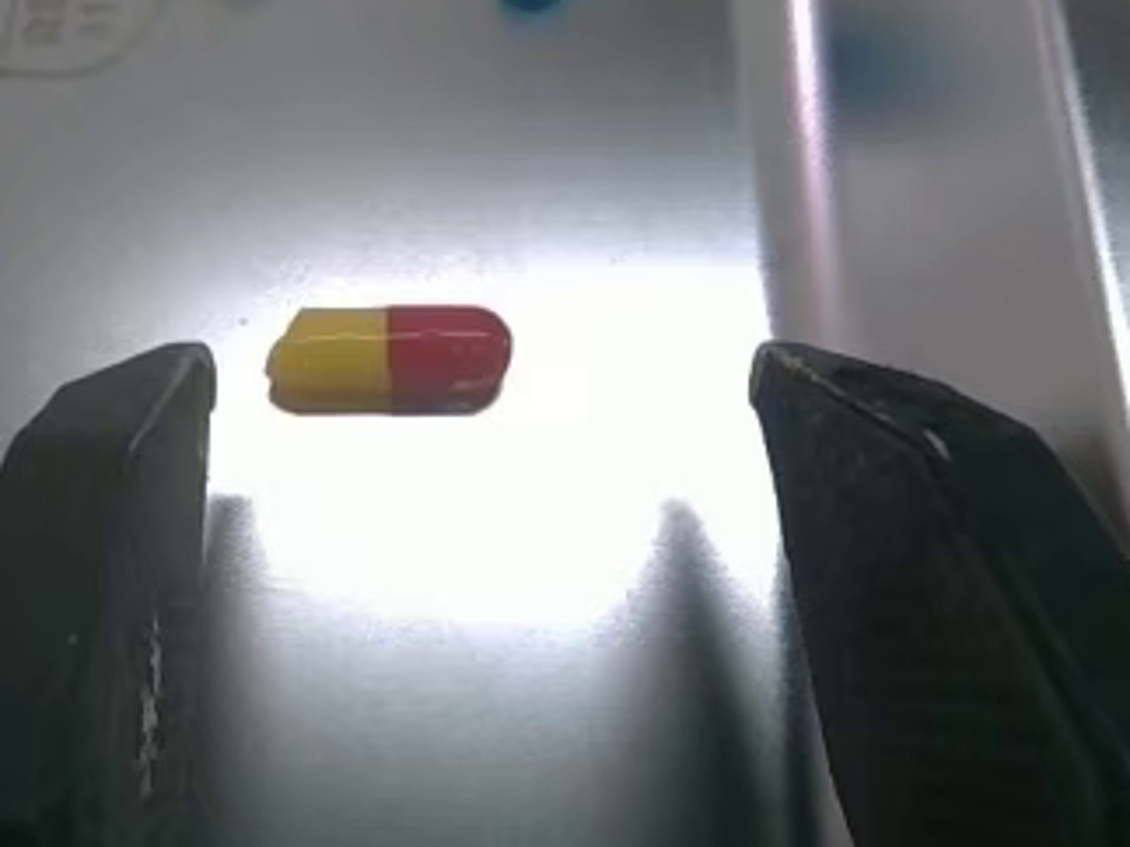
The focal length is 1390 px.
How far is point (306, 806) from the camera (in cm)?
10.8
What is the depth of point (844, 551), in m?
0.098
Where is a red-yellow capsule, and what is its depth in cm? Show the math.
Location: (393, 355)
Endpoints: (267, 360), (509, 360)
Size in pixels = 509 - 267 = 242 px
Physical size: about 2.1 cm
Distance = focal length * physical size / size in pixels = 1390 * 2.1 / 242 = 12.1 cm
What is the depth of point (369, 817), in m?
0.108
